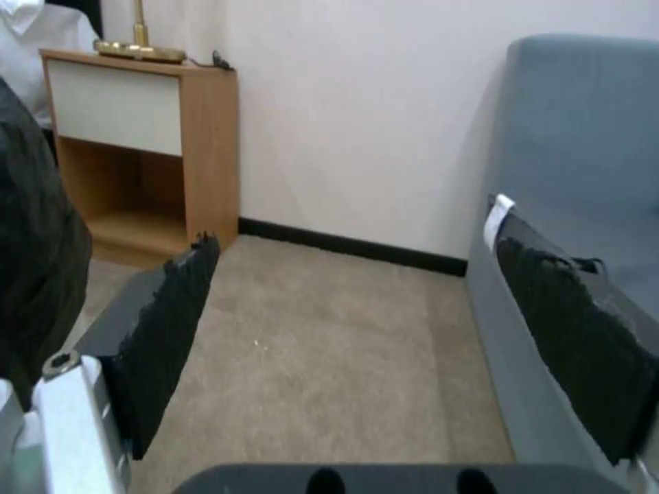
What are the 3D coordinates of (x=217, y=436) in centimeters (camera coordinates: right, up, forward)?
(-19.9, -24.8, 58.8)

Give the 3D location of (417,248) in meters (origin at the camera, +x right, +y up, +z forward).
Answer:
(0.301, 0.001, 1.159)

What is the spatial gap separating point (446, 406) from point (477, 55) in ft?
2.49

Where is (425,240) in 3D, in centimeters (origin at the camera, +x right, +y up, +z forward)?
(32.9, 2.2, 114.6)

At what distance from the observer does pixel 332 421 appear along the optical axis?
0.64 metres

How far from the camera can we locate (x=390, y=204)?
3.736 feet

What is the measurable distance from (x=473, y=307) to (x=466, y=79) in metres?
0.51

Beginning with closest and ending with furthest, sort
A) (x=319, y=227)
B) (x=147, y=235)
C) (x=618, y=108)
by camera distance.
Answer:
1. (x=618, y=108)
2. (x=147, y=235)
3. (x=319, y=227)

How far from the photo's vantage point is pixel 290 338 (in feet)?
2.68

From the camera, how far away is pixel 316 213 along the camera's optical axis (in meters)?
1.19

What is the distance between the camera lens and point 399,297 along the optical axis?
101.5 centimetres

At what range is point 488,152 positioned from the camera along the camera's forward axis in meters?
1.04

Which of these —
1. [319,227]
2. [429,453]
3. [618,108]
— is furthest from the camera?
[319,227]

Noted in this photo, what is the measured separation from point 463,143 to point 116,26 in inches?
47.69

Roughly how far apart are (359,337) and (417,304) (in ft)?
0.78

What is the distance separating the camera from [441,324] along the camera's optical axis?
0.92m

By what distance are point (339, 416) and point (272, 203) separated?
714 millimetres

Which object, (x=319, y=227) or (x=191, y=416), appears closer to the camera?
(x=191, y=416)

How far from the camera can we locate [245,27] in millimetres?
1091

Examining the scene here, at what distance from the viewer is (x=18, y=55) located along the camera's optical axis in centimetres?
87.2

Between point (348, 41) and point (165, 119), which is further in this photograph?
point (348, 41)

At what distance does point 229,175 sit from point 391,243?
0.58 m

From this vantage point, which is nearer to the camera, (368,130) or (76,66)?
(76,66)
